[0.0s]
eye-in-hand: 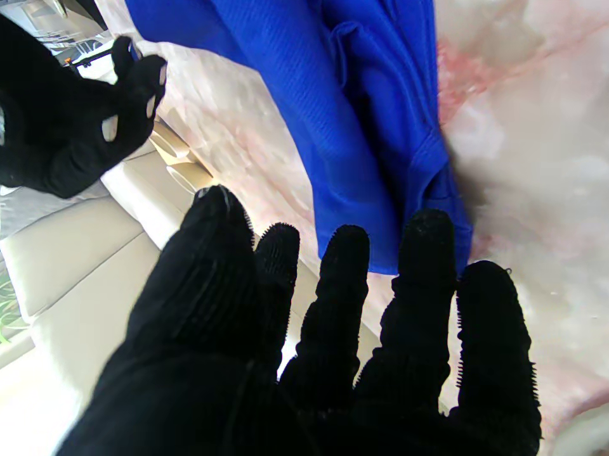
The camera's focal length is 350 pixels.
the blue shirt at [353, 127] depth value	0.20 m.
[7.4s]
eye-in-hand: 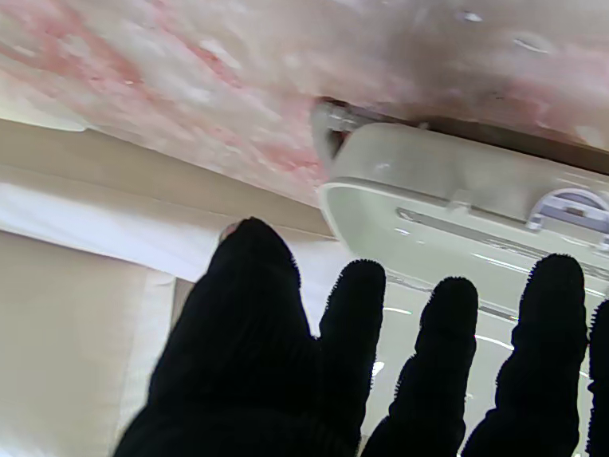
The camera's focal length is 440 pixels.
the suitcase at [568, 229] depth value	0.19 m.
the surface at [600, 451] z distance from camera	0.09 m.
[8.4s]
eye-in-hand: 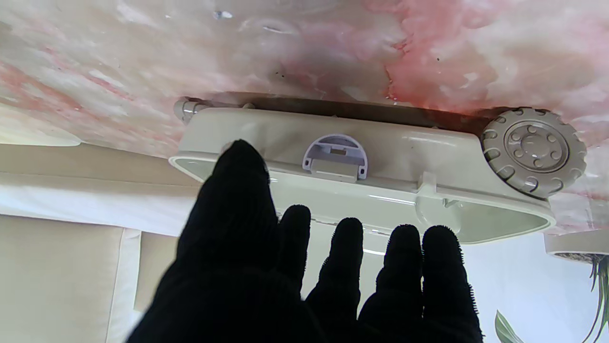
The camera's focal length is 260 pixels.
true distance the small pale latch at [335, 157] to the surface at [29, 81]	0.36 m.
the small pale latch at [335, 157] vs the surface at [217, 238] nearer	The surface at [217, 238].
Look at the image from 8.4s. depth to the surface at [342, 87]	0.19 m.
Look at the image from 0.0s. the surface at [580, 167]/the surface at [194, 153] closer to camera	The surface at [580, 167].
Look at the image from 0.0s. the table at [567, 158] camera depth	0.15 m.
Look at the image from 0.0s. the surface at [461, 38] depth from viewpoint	0.16 m.
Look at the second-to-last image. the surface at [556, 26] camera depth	0.17 m.
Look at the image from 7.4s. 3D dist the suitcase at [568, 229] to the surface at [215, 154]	0.37 m.
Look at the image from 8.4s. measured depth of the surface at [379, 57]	0.15 m.
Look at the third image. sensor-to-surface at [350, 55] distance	0.16 m.
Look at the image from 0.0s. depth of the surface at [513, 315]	0.11 m.
